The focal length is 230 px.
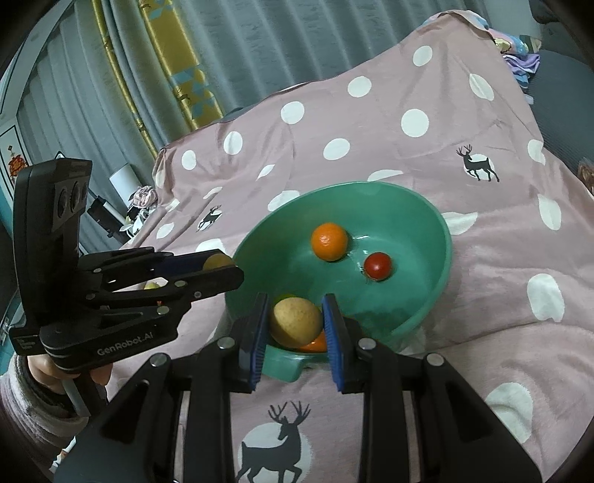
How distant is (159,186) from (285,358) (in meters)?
0.834

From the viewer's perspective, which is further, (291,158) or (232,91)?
(232,91)

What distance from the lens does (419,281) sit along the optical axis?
0.204 metres

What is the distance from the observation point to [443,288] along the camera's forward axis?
121 mm

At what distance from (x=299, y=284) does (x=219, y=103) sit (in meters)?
1.092

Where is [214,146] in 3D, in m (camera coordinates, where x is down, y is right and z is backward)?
(-0.305, -0.267, -0.640)

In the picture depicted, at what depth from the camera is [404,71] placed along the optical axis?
15.58 inches

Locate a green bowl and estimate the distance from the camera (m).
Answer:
(442, 237), 0.156 m

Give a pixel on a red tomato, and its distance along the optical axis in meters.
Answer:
[378,265], 0.223 meters

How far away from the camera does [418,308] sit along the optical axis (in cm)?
18.7

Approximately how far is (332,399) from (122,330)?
16.1 cm

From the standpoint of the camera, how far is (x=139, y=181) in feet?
3.851

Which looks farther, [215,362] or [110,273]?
[110,273]

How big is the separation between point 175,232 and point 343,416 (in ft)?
1.883

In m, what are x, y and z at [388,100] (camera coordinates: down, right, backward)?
(-0.340, 0.215, -0.438)

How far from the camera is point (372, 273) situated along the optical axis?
0.738 ft

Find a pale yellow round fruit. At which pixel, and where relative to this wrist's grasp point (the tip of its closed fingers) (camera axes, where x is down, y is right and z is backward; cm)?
(296,321), offset (0.0, -0.2, 2.7)

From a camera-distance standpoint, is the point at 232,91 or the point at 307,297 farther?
the point at 232,91

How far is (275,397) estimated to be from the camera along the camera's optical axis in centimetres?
17.0

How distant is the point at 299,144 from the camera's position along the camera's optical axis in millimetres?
567
